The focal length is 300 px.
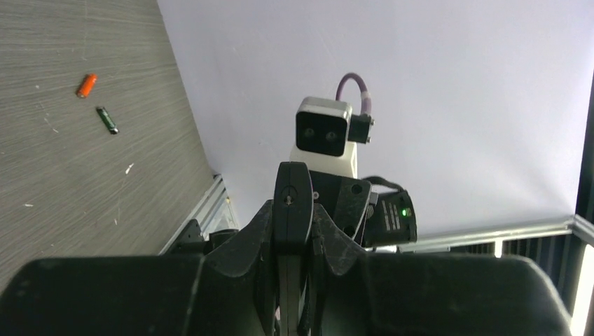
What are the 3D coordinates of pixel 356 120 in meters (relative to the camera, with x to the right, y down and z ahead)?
(0.049, -0.040, 0.247)

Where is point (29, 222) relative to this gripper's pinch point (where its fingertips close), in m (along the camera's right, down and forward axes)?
(-0.277, 0.038, 0.165)

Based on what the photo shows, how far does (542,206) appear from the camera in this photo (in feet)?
2.645

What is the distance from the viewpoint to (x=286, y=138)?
0.777 m

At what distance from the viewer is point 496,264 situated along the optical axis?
0.034 m

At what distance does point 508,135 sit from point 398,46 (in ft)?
1.172

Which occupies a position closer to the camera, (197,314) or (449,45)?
(197,314)

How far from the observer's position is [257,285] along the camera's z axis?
64 mm

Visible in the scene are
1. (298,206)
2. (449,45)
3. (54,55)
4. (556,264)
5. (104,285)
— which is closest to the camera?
(104,285)

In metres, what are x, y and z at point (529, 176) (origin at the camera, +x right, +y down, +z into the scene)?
(0.603, 0.020, 0.776)

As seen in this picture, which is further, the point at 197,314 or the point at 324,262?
the point at 324,262

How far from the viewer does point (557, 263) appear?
2.573 metres

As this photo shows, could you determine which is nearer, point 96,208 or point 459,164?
point 96,208

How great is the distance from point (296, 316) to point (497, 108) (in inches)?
31.03

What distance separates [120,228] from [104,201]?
49 millimetres

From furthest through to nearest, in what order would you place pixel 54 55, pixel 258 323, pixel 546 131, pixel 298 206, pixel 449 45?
pixel 546 131, pixel 449 45, pixel 54 55, pixel 298 206, pixel 258 323

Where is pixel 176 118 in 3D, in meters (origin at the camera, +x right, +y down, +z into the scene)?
(-0.259, -0.108, 0.647)

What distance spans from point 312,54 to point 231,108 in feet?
0.760

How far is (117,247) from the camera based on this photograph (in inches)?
16.77

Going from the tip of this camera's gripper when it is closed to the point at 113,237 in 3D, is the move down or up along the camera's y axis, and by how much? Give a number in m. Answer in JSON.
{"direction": "down", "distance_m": 0.079}

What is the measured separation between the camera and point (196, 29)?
2.213 feet

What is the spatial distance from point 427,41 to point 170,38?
1.892ft

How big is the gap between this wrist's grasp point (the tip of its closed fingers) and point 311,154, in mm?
119

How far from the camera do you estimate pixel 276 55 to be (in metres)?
0.696

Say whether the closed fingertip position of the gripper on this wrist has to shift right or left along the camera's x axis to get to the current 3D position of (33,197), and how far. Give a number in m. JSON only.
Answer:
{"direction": "left", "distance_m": 0.280}

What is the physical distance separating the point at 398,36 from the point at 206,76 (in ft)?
1.473

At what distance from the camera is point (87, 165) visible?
39.8 centimetres
